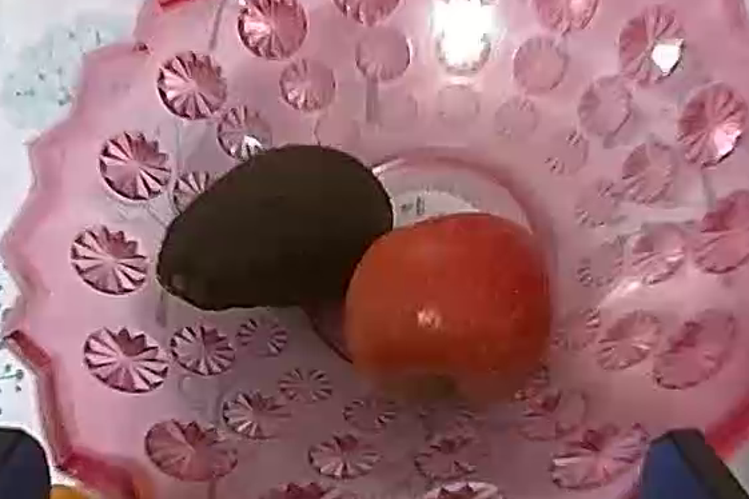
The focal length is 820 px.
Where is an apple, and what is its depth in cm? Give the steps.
Pixel: (449, 300)
Edges: (345, 308), (550, 308)
Size in the image = 550 - 345 = 205 px
True size: about 6.1 cm
Depth = focal length * true size / size in the image = 820 * 6.1 / 205 = 24.4 cm
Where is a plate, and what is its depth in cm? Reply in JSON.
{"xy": [524, 59], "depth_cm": 32.3}
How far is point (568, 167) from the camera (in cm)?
30.7
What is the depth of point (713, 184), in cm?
25.3
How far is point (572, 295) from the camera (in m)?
0.28
